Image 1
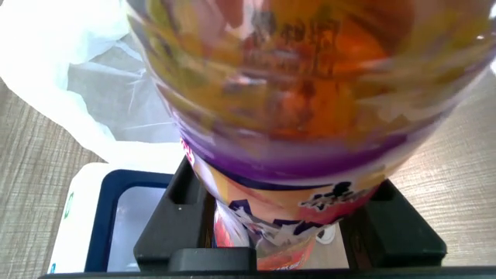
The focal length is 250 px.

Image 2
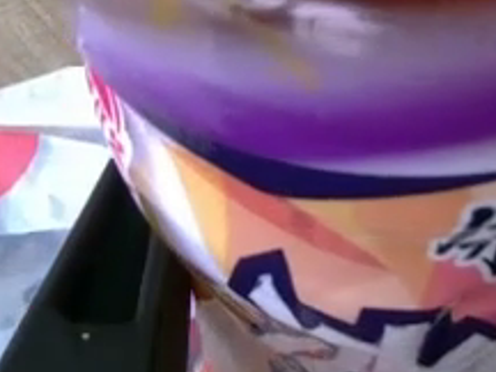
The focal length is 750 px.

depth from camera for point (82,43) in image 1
Point (82,43) in image 1 sits 22.8 cm from the camera.
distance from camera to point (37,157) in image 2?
The camera is separated from point (37,157) in image 2 by 16.0 cm.
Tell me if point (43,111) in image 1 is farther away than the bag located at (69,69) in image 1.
No
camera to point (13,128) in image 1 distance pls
In camera coordinates, point (13,128) in image 1 has a depth of 19.4 cm.
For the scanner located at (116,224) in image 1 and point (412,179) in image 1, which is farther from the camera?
Comparing how far the scanner located at (116,224) in image 1 and point (412,179) in image 1 are from the camera, the farther is point (412,179) in image 1.
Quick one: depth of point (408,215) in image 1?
The camera sees point (408,215) in image 1 at a depth of 7.3 cm.
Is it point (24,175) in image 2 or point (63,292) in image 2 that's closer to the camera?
In the comparison between point (24,175) in image 2 and point (63,292) in image 2, the closer to the camera is point (63,292) in image 2.
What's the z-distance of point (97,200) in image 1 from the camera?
Point (97,200) in image 1 sits 16.0 cm from the camera.
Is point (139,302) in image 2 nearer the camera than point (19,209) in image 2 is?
Yes
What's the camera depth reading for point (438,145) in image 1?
From where the picture was taken, point (438,145) in image 1 is about 31.0 cm away.
